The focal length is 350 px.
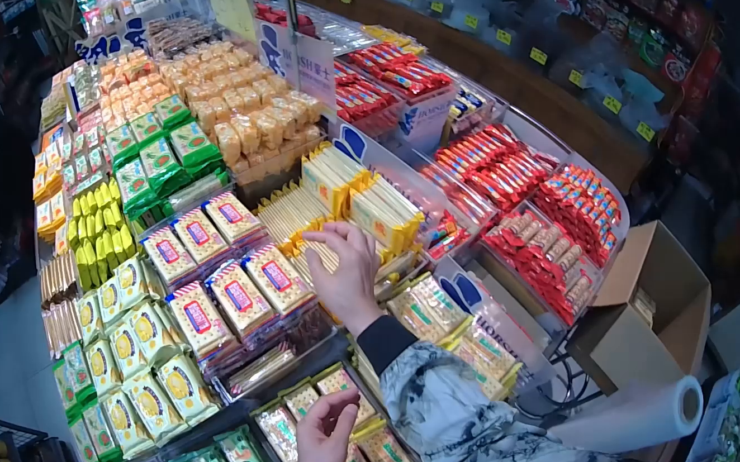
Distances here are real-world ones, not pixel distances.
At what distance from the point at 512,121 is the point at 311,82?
0.833m

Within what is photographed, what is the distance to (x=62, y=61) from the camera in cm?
269.7

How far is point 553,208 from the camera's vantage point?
862mm

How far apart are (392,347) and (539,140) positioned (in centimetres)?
106.3

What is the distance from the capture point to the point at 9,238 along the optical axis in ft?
4.158

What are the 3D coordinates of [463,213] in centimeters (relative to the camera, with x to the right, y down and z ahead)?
(21.2, -3.9, 76.3)

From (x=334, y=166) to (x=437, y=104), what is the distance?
371 mm

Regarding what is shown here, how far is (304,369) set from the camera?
1.981 feet

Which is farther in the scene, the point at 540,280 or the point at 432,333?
the point at 540,280

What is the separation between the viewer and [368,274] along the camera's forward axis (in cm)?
40.3

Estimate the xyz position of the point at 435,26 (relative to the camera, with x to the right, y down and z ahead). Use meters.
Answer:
(0.501, -1.404, 2.059)

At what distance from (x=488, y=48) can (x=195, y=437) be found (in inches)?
93.54

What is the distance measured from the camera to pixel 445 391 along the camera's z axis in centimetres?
34.3

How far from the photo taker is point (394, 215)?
572 millimetres

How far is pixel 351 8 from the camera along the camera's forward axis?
98.54 inches

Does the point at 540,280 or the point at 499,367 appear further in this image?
the point at 540,280

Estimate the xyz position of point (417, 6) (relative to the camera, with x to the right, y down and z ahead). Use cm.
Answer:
(39.3, -157.3, 205.1)

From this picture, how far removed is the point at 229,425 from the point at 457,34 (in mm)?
2390

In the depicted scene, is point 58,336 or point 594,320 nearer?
point 58,336

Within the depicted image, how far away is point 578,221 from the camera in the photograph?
812 mm

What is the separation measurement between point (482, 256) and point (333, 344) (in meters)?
0.430
